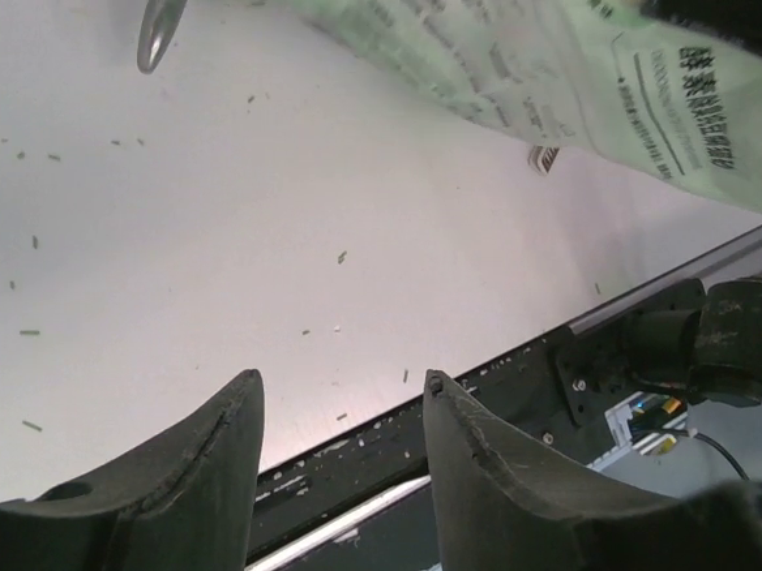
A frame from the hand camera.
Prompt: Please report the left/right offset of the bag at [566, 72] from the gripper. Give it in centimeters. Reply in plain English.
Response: The lateral offset of the bag at [566, 72] from the gripper fingertips is 9.7 centimeters right.

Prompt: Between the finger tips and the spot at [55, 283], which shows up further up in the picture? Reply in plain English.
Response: The spot at [55, 283] is further up in the picture.

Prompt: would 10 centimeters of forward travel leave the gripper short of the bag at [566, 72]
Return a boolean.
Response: true

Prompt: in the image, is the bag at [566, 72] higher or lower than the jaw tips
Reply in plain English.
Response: In the image, the bag at [566, 72] appears higher than the jaw tips.

